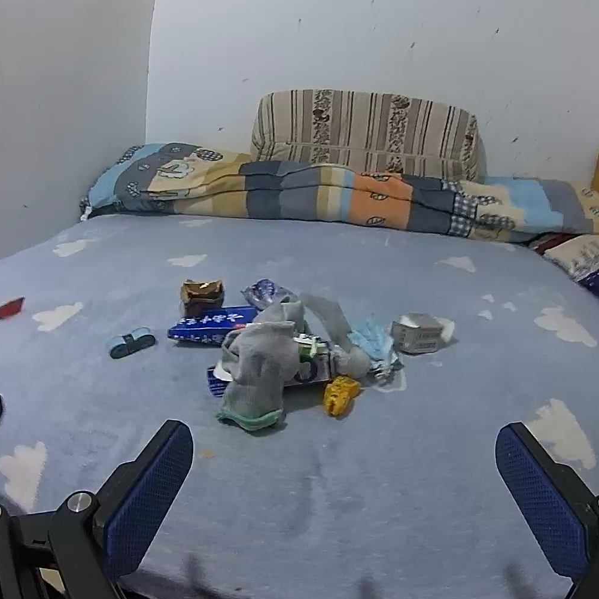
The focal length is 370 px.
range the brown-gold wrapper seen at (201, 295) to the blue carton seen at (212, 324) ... 39 millimeters
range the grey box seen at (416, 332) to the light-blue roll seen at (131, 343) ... 352 millimeters
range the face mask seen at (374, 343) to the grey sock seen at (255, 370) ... 174 millimeters
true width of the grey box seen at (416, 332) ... 51 millimeters
